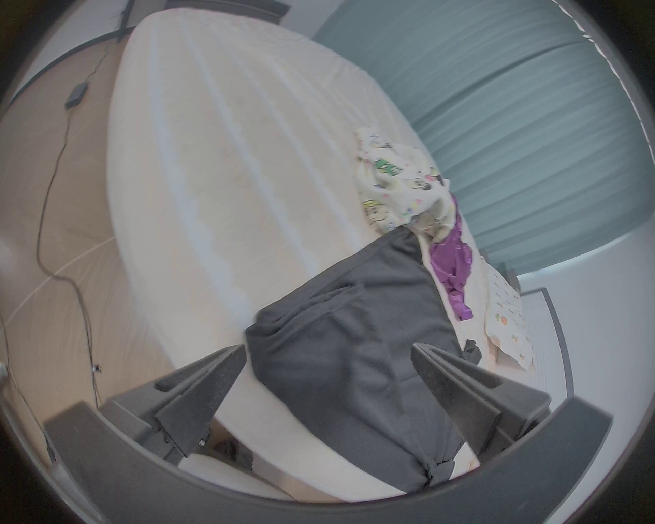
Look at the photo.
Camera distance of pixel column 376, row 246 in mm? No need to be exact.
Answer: Approximately 227 mm
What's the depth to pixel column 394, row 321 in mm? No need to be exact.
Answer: Approximately 211 mm
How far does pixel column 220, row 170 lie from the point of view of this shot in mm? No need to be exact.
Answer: Approximately 137 mm
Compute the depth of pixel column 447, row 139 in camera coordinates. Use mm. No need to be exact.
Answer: Approximately 1110 mm
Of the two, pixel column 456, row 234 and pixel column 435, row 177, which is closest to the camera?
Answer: Pixel column 435, row 177
